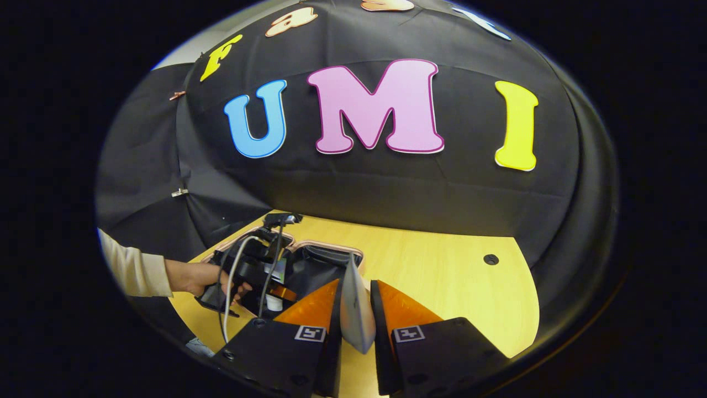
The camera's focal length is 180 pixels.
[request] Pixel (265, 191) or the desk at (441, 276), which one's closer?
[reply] The desk at (441, 276).
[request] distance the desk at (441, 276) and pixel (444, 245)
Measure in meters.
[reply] 0.146 m.
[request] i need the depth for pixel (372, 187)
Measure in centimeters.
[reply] 54.3 cm.
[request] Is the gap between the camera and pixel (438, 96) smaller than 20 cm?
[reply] No.
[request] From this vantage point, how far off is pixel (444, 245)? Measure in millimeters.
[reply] 516 mm.
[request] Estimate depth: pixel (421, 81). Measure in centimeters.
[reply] 31.6 cm.
